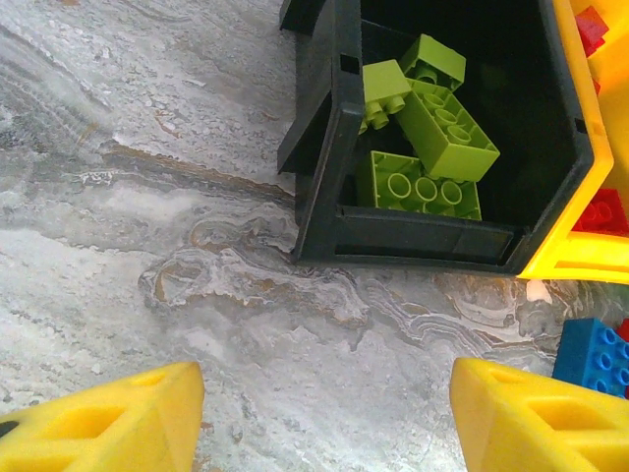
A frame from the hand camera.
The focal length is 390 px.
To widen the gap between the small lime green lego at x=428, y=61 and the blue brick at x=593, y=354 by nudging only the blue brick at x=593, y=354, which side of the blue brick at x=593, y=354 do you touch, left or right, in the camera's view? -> left
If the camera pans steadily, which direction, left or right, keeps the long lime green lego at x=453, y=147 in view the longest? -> right
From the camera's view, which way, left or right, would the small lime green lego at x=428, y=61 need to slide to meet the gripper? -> left
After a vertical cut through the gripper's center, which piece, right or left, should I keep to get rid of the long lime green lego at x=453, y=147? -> left
